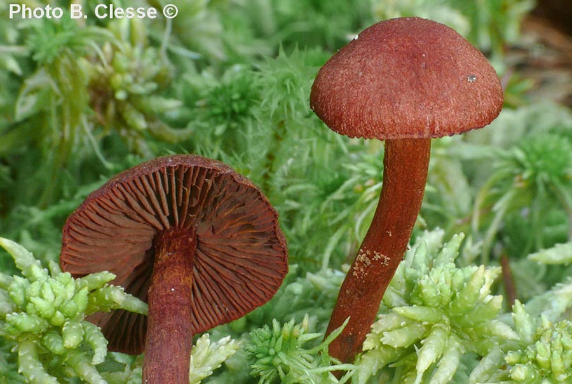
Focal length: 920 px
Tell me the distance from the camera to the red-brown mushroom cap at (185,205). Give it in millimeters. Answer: 152 millimeters
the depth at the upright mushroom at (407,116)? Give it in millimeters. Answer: 130 millimeters
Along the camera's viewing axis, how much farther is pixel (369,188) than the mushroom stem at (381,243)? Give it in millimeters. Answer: 36 millimeters
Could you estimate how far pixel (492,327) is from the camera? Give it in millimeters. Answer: 155 millimeters
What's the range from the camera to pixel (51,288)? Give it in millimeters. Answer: 147 millimeters
